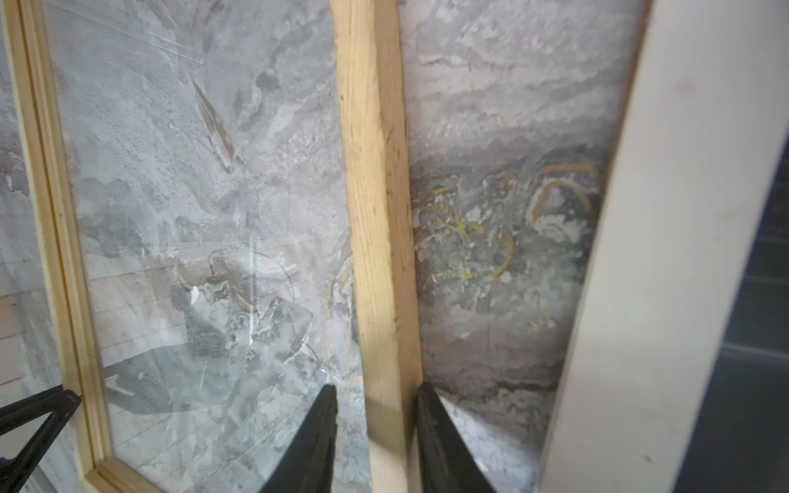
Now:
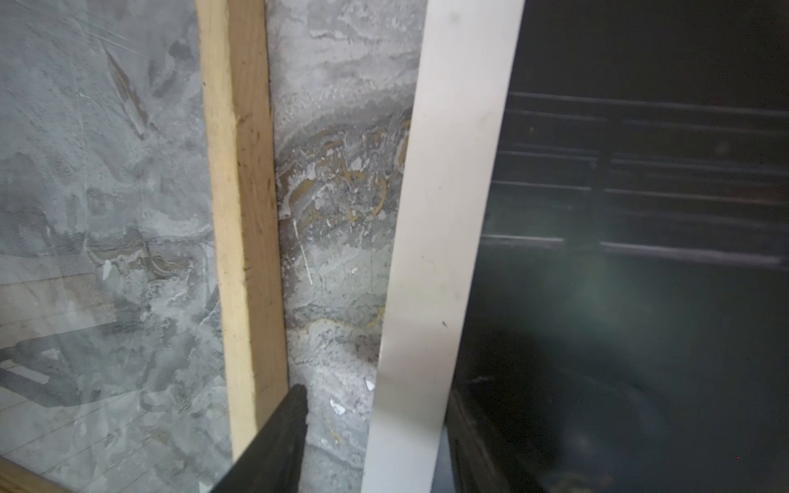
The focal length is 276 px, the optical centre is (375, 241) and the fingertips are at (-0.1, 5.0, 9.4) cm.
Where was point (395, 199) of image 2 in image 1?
[525, 260]
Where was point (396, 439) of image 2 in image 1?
out of view
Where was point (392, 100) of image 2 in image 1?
[527, 139]
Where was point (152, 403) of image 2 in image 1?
[236, 428]
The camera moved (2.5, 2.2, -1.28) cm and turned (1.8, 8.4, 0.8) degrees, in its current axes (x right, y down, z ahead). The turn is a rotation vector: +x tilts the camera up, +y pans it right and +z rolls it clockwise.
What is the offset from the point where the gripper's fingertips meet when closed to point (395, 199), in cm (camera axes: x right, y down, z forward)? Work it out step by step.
In image 1: (525, 260)
Lens distortion: small
Without the rotation = (525, 260) rotated by (-1.8, -8.4, -0.8) degrees = (477, 266)
Disparity in x = 477 - 395 = 82 px
Pixels from centre = 477 - 375 = 102 px
Depth = (focal length * move right - pixels from centre * move ahead) / disparity = (276 * 2.5 - 102 * (-1.28)) / 82 = (690 - (-130.56)) / 82 = 820.56 / 82 = 10.0 cm
Right of the camera = (x - centre x) * depth / focal length = (395 - 375) * 10.0 / 276 = 0.7 cm
Down from the camera = (y - centre y) * depth / focal length = (199 - 241) * 10.0 / 276 = -1.5 cm
Offset = (right, down, depth) - fingertips = (0.7, -1.5, 10.0) - (-0.1, 5.0, 9.4) = (0.8, -6.5, 0.6) cm
Between the fingers? no
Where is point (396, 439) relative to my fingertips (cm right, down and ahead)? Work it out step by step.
In image 1: out of view, so can't triangulate
Depth by eye: about 9.6 cm
Right of the camera: about 0.8 cm
Down from the camera: about 6.5 cm
Offset = (right, down, depth) - fingertips = (0.8, 6.5, 9.6) - (-0.1, 5.0, 9.4) = (0.9, 1.5, 0.2) cm
Between the fingers? maybe
